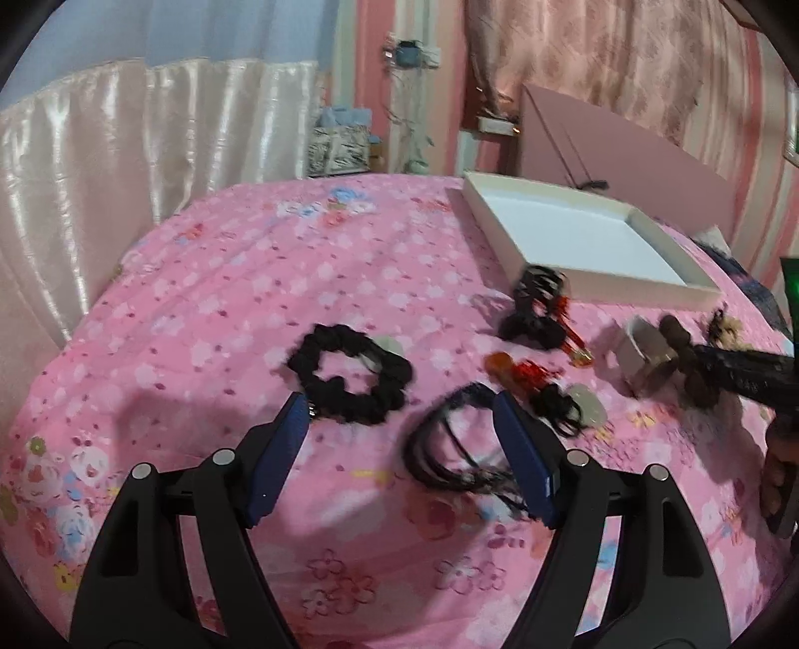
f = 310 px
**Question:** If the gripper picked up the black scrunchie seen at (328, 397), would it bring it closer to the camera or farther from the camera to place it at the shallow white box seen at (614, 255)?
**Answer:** farther

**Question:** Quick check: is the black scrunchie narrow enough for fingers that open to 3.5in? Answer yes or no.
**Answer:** yes

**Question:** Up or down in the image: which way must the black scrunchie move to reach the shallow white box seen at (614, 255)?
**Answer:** up

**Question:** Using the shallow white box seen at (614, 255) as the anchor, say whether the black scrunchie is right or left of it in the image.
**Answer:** left

